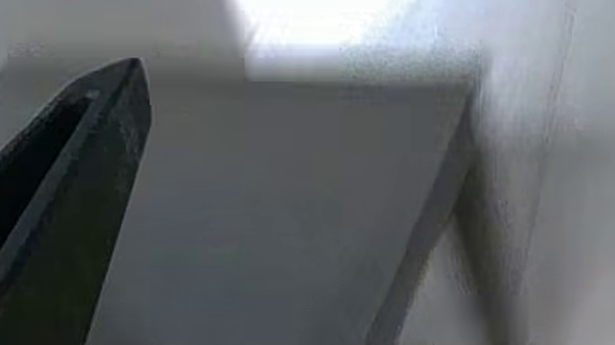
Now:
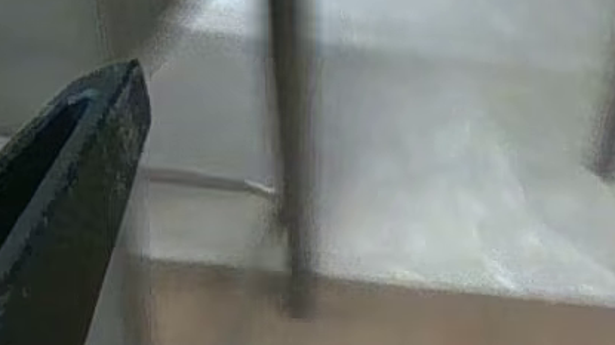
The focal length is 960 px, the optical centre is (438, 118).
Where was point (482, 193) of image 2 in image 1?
out of view
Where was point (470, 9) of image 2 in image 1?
out of view
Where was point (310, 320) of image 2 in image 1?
out of view
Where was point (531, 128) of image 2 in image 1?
out of view
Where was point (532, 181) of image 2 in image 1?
out of view
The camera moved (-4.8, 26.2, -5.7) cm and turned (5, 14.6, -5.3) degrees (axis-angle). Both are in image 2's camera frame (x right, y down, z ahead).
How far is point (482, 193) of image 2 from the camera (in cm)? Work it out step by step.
In image 1: out of view, so can't triangulate
Depth by eye ≈ 124.2 cm
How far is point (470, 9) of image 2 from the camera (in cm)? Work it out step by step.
In image 1: out of view, so can't triangulate
Depth by eye ≈ 164.5 cm
